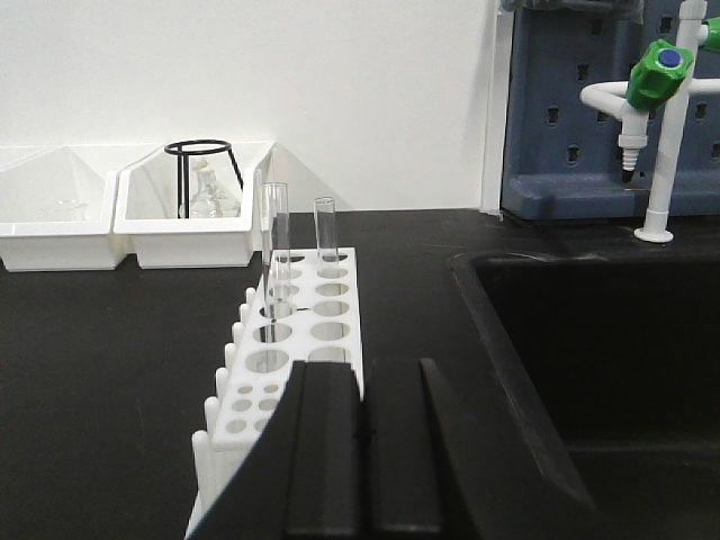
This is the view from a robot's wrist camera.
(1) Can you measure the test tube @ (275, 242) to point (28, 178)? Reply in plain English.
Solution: Roughly 53.7 centimetres.
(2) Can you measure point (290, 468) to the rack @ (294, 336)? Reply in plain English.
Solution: Roughly 24.0 centimetres.
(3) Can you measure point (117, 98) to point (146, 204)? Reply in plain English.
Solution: Roughly 20.5 centimetres.
